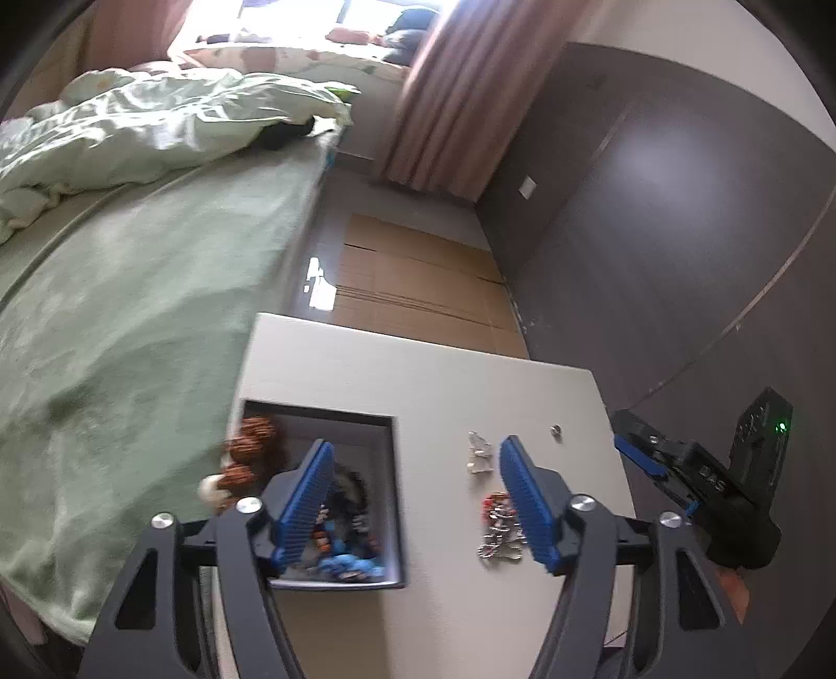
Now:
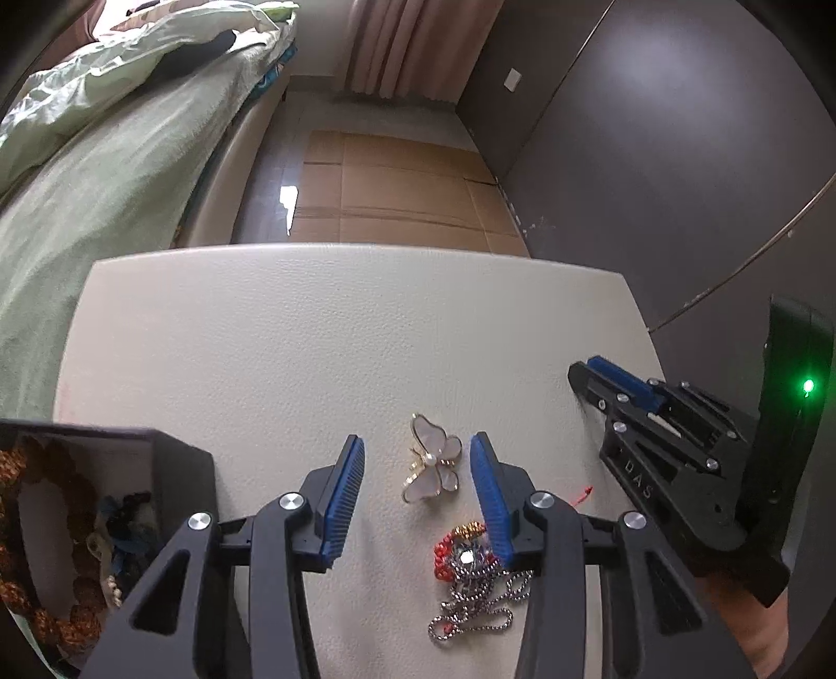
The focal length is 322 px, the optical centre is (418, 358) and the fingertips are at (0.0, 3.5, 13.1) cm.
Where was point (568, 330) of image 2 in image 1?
[551, 404]
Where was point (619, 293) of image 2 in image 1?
[588, 384]
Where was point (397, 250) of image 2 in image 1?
[443, 347]
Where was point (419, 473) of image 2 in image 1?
[475, 460]
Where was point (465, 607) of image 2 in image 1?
[497, 537]
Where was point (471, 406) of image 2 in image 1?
[491, 432]
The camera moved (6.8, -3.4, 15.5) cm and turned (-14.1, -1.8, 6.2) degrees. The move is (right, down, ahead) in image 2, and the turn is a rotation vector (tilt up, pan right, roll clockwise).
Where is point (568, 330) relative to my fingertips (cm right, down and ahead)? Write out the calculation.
Match in image 1: (551, 404)
Lens distortion: too large to triangulate
Depth ≈ 20.8 cm
Right of the camera ≈ 10.6 cm
Down from the camera ≈ -1.9 cm
From the fingertips = (right, down, depth) - fingertips = (10.6, -1.9, 20.8) - (0.0, 3.5, 13.1) = (10.6, -5.4, 7.7) cm
Between the fingers? no
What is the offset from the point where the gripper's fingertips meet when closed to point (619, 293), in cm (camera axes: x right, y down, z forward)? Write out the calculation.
Match in image 1: (588, 384)
Lens distortion: too large to triangulate
Depth ≈ 24.6 cm
Right of the camera ≈ 18.3 cm
Down from the camera ≈ -5.9 cm
From the fingertips = (right, down, depth) - fingertips = (18.3, -5.9, 24.6) - (0.0, 3.5, 13.1) = (18.3, -9.4, 11.5) cm
Between the fingers? no
